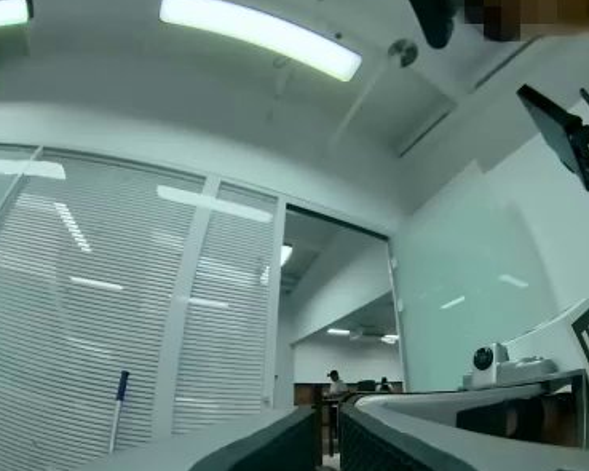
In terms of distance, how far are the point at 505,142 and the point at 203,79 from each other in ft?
8.865

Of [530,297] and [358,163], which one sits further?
[358,163]

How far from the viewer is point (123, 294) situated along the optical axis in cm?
103.2

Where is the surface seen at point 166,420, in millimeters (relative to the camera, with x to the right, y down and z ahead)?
(-582, 767, 793)

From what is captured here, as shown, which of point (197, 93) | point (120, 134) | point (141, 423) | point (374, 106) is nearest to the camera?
point (141, 423)

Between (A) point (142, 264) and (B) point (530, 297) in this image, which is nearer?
(B) point (530, 297)

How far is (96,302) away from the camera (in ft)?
3.157

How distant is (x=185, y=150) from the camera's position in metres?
1.624

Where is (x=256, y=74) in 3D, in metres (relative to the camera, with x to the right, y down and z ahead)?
(-0.394, -1.607, 2.265)

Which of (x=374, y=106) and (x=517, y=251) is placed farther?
(x=374, y=106)

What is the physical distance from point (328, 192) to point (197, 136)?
106.6cm

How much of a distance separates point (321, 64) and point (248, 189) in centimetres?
93.4

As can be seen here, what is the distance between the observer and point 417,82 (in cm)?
213.5

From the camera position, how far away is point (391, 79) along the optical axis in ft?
7.086

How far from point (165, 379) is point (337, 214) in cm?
151.1

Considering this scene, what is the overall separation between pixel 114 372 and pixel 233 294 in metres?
0.688

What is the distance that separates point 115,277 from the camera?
1.061 metres

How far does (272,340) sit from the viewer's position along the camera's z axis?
45.76 inches

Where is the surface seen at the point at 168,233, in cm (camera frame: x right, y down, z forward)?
(-69.6, -2.6, 128.3)

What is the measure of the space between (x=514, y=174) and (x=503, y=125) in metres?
0.690

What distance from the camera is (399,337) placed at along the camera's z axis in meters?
1.513

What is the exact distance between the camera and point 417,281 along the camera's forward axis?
1518 millimetres

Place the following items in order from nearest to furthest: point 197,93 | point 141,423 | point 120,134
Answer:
point 141,423 < point 120,134 < point 197,93
